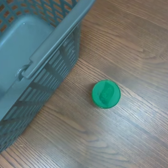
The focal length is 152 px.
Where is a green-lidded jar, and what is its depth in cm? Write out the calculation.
Location: (106, 95)
Opposite edges: (91, 94), (120, 94)
Apparent span = 120 - 91 = 29 px
Actual span ~ 6.6 cm
Depth = focal length * actual span / apparent span = 152 * 6.6 / 29 = 34.6 cm
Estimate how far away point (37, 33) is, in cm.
44.4
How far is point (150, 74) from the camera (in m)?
0.43
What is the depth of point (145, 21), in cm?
45.6
